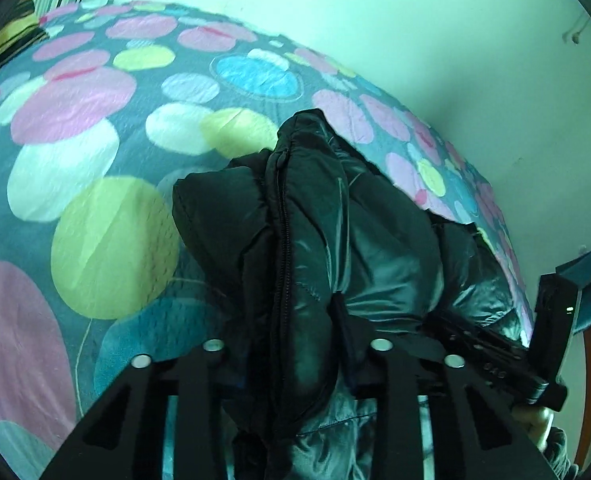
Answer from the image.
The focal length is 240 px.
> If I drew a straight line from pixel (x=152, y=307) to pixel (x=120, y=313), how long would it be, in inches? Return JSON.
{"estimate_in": 0.8}
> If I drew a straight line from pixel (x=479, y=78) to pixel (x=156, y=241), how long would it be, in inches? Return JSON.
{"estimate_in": 38.5}
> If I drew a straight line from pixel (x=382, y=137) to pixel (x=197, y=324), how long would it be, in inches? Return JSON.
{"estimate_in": 17.6}
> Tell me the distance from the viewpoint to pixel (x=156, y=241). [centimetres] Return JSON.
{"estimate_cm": 14.7}
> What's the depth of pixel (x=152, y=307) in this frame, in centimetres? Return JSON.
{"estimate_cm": 12.5}
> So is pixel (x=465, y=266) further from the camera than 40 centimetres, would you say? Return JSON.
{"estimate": false}
